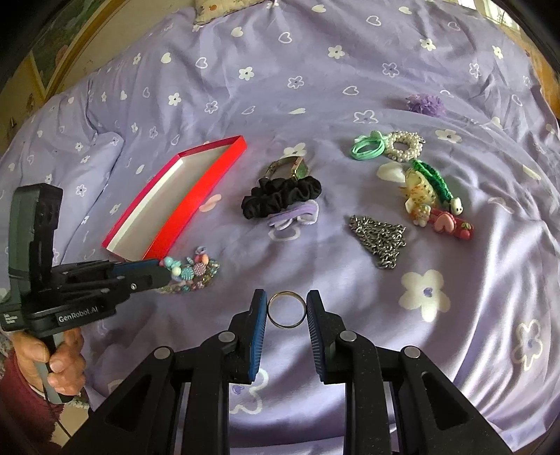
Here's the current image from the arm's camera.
To end up at the black scrunchie, should the purple flower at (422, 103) be nudged left or right?
Left
In the image, is the black scrunchie down or up with respect to the purple flower?
Down
